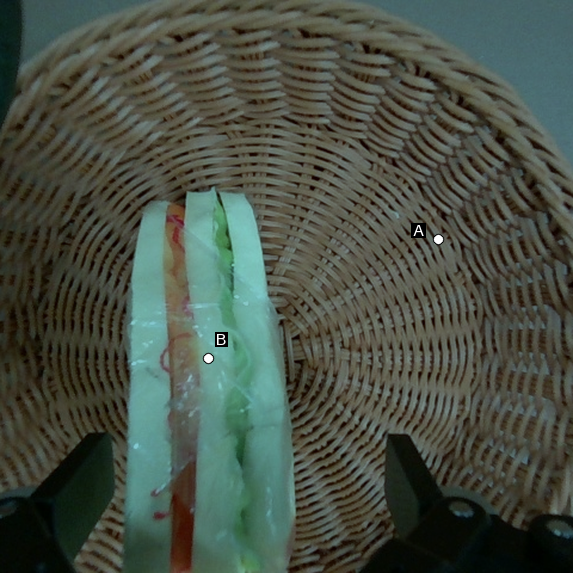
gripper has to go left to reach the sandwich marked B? Yes
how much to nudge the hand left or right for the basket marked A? Around 8.4cm to the right.
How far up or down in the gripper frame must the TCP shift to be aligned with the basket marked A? 6.7cm up relative to the gripper axis.
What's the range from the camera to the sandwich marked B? It's roughly 14.8cm from the lens.
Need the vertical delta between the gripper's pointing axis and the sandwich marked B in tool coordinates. That's 3.3cm up, gripper frame.
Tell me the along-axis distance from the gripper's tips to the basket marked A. Close to 6.7cm.
